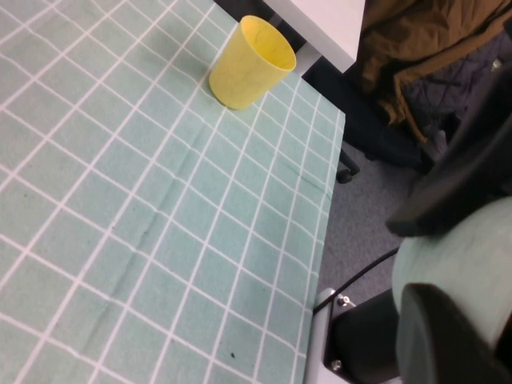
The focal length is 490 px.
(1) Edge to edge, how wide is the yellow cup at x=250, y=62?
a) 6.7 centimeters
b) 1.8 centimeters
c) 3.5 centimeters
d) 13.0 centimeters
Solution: a
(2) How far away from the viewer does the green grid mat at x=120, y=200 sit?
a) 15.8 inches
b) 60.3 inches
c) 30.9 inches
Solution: a
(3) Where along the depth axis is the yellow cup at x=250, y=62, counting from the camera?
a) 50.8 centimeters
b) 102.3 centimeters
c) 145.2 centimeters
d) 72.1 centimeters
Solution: a
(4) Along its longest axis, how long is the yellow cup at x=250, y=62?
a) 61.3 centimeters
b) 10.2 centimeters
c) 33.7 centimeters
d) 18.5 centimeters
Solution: b
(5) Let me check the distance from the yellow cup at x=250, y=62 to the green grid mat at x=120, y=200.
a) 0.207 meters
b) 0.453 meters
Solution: a
